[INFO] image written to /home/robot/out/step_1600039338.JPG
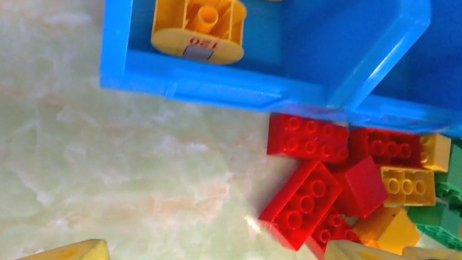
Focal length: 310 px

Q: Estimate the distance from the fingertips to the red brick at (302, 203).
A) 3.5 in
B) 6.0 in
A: B) 6.0 in
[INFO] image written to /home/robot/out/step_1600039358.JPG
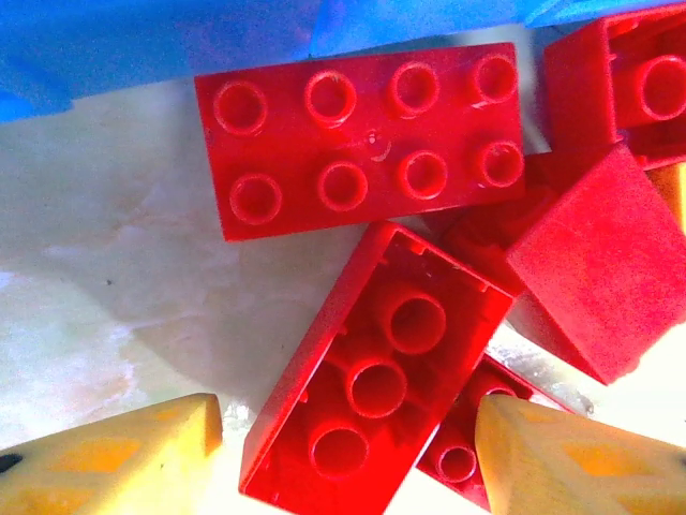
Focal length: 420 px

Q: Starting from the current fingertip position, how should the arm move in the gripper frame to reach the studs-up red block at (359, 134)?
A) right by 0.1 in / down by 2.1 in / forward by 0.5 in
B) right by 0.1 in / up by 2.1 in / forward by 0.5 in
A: B) right by 0.1 in / up by 2.1 in / forward by 0.5 in
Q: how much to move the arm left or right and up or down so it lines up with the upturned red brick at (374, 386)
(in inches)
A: right by 0.2 in / up by 0.1 in
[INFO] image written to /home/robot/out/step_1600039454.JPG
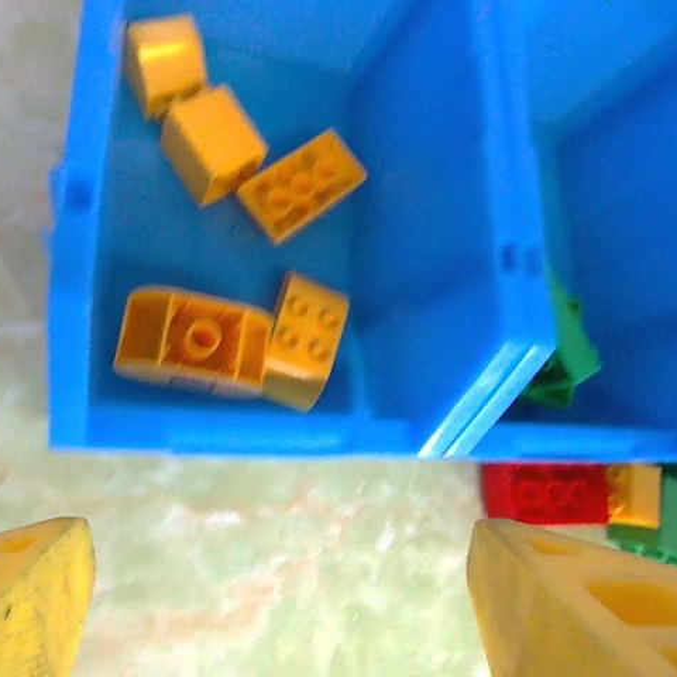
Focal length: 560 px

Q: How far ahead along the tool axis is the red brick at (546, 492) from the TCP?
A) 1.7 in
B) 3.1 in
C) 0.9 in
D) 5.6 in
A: D) 5.6 in
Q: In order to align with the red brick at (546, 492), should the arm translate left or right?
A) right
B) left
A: A) right
